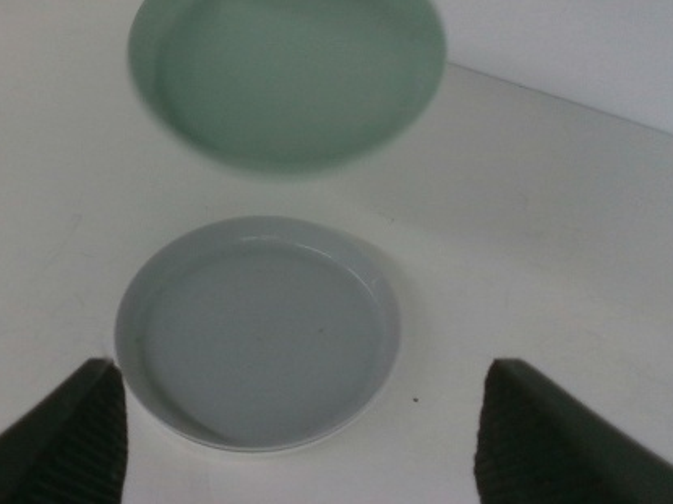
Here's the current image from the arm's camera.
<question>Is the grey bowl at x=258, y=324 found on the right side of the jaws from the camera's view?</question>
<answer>No.</answer>
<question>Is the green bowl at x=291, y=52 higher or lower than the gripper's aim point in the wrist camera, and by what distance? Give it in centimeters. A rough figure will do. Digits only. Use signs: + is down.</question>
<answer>-1</answer>
